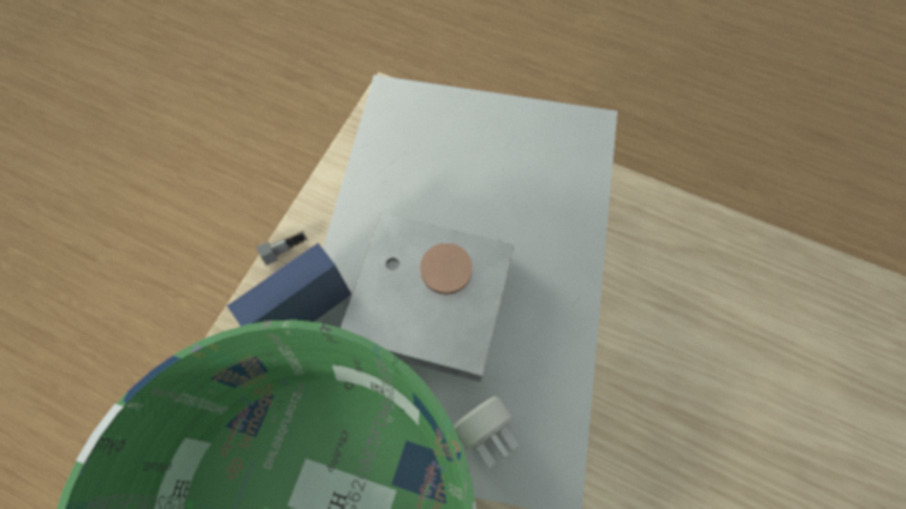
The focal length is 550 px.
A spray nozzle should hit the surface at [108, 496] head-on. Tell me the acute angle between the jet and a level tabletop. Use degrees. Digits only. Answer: 3
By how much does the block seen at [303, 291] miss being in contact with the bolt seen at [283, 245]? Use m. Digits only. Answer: 0.039
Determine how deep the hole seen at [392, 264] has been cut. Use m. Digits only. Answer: 0.007
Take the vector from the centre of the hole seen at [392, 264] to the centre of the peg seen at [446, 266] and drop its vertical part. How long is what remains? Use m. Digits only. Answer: 0.045
